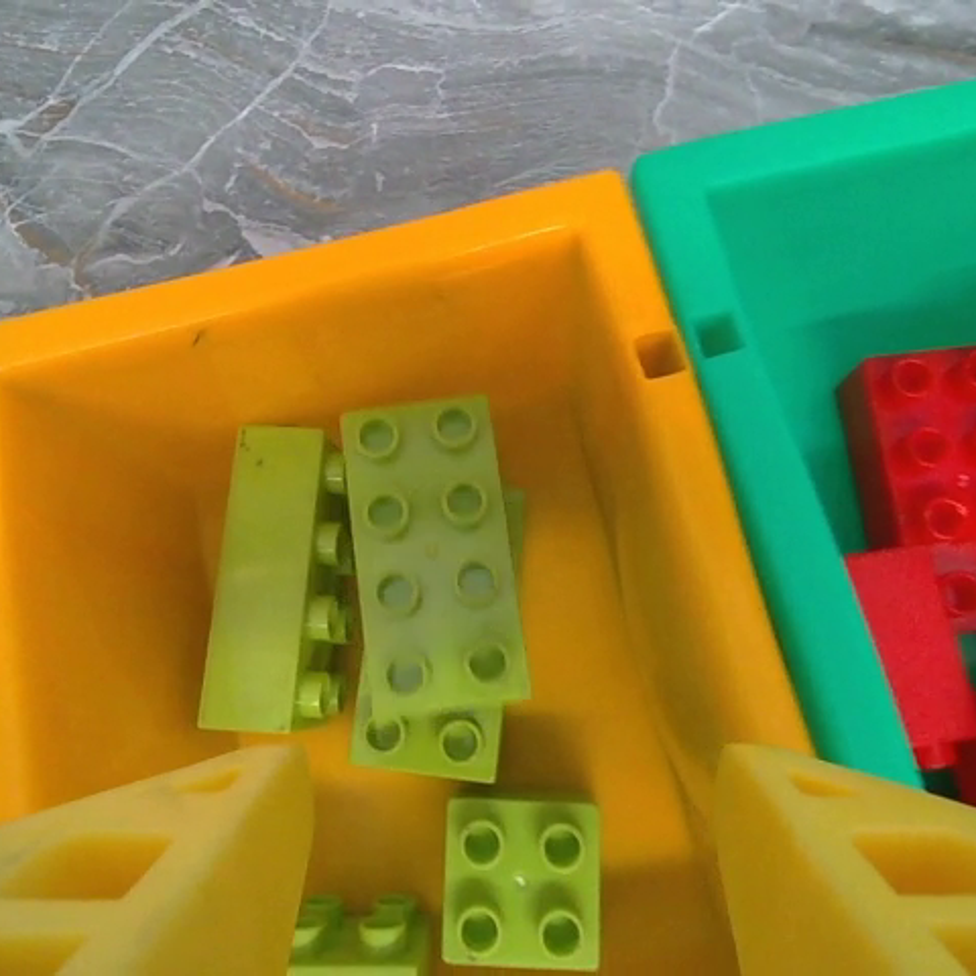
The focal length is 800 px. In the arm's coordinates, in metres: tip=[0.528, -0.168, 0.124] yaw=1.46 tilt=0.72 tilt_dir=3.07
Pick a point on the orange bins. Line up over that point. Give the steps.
Orange bins: pixel (104, 409)
Spot straight below the gripper: (524, 750)
Gap right in the image: about -0.075 m
Gap up in the image: about 0.062 m
Image right, in the arm's axes = (cos(yaw), sin(yaw)) = (cos(1.46), sin(1.46)) = (0.111, 0.994)
Image up, in the arm's axes = (-sin(yaw), cos(yaw)) = (-0.994, 0.111)
Move = gap right * image right + gap up * image up = -0.075 * (0.111, 0.994) + 0.062 * (-0.994, 0.111) = (-0.070, -0.068) m
Target = tip + move = (0.528, -0.168) + (-0.070, -0.068) = (0.458, -0.236) m
Distance to move = sqrt((-0.070)^2 + (-0.068)^2) = 0.098 m
Lined up before moving (within 0.02 m)? 0.098 >= 0.02, so no
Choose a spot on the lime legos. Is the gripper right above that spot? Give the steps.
Lime legos: pixel (432, 552)
Spot straight below the gripper: (524, 750)
Gap right in the image: about -0.018 m
Gap up in the image: about 0.040 m
Image right, in the arm's axes = (cos(yaw), sin(yaw)) = (cos(1.46), sin(1.46)) = (0.111, 0.994)
Image up, in the arm's axes = (-sin(yaw), cos(yaw)) = (-0.994, 0.111)
Move = gap right * image right + gap up * image up = -0.018 * (0.111, 0.994) + 0.040 * (-0.994, 0.111) = (-0.042, -0.013) m
Target = tip + move = (0.528, -0.168) + (-0.042, -0.013) = (0.486, -0.181) m
Distance to move = sqrt((-0.042)^2 + (-0.013)^2) = 0.044 m
Lined up (within 0.02 m)? 0.044 >= 0.02, so no
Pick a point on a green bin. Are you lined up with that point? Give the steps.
Green bin: pixel (757, 265)
Spot straight below the gripper: (524, 750)
Gap right in the image: about 0.047 m
Gap up in the image: about 0.092 m
Image right, in the arm's axes = (cos(yaw), sin(yaw)) = (cos(1.46), sin(1.46)) = (0.111, 0.994)
Image up, in the arm's axes = (-sin(yaw), cos(yaw)) = (-0.994, 0.111)
Move = gap right * image right + gap up * image up = 0.047 * (0.111, 0.994) + 0.092 * (-0.994, 0.111) = (-0.086, 0.057) m
Target = tip + move = (0.528, -0.168) + (-0.086, 0.057) = (0.442, -0.111) m
Distance to move = sqrt((-0.086)^2 + 0.057^2) = 0.103 m
Lined up (within 0.02 m)? 0.103 >= 0.02, so no
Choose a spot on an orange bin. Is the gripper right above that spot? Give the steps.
Orange bin: pixel (104, 489)
Spot straight below the gripper: (524, 750)
Gap right in the image: about -0.080 m
Gap up in the image: about 0.049 m
Image right, in the arm's axes = (cos(yaw), sin(yaw)) = (cos(1.46), sin(1.46)) = (0.111, 0.994)
Image up, in the arm's axes = (-sin(yaw), cos(yaw)) = (-0.994, 0.111)
Move = gap right * image right + gap up * image up = -0.080 * (0.111, 0.994) + 0.049 * (-0.994, 0.111) = (-0.058, -0.074) m
Target = tip + move = (0.528, -0.168) + (-0.058, -0.074) = (0.470, -0.242) m
Distance to move = sqrt((-0.058)^2 + (-0.074)^2) = 0.094 m
Lined up (within 0.02 m)? 0.094 >= 0.02, so no
